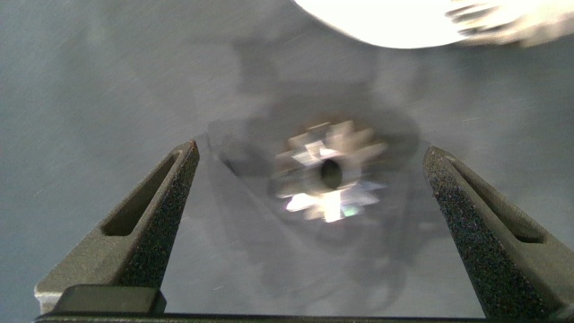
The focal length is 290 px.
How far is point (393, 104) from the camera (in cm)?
13.5
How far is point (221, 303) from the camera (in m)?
0.175
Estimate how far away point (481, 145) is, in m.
0.142
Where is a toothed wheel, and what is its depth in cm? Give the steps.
Position in the image: (319, 179)
Opposite edges: (327, 221), (331, 125)
Apparent span = √((331 − 327)² + (221 − 125)²) = 96 px
Actual span ≈ 4.3 cm
Depth = focal length × actual span / apparent span = 290 × 4.3 / 96 = 13.0 cm
